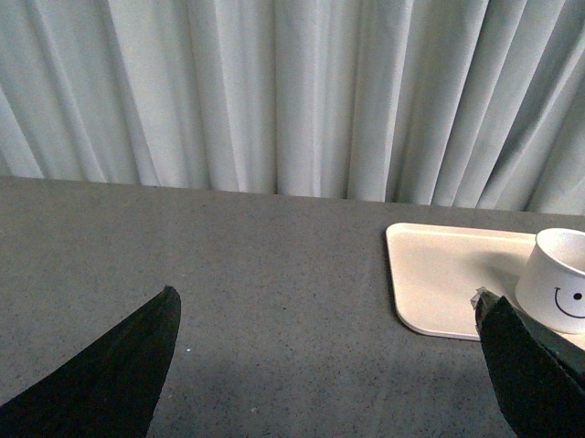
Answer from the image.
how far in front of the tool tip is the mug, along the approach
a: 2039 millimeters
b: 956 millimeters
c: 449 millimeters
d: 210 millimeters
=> d
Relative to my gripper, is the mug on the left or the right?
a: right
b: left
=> a
